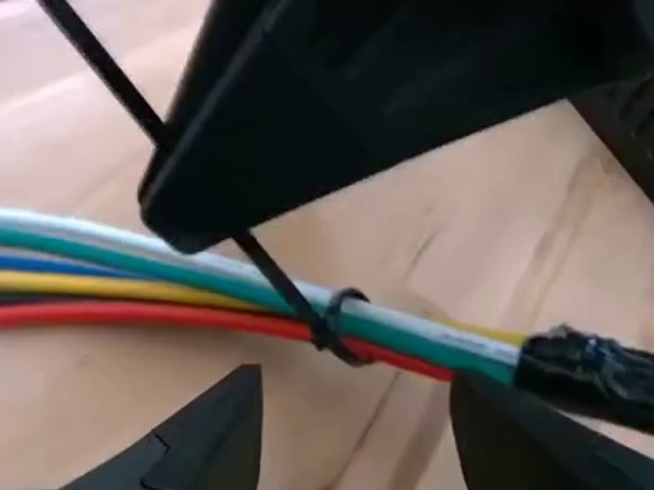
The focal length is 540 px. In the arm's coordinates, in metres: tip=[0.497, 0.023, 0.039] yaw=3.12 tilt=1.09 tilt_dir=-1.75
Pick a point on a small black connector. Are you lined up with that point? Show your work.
Small black connector: at (625, 386)
Spot straight below the gripper: (316, 464)
Gap right in the image ≈ 0.049 m
Gap up in the image ≈ 0.000 m
Image right, in the arm's axes = (cos(yaw), sin(yaw)) = (cos(3.12), sin(3.12)) = (-1.000, 0.022)
Image up, in the arm's axes = (-sin(yaw), cos(yaw)) = (-0.022, -1.000)
Move = gap right × image right + gap up × image up = 0.049 × (-1.000, 0.022) + 0.000 × (-0.022, -1.000) = (-0.049, 0.001) m
New position = tip + move = (0.497, 0.023) + (-0.049, 0.001) = (0.448, 0.024) m
Distance to move = √((-0.049)² + 0.001²) = 0.049 m
Lined up (within 0.02 m)? 0.049 ≥ 0.02, so no
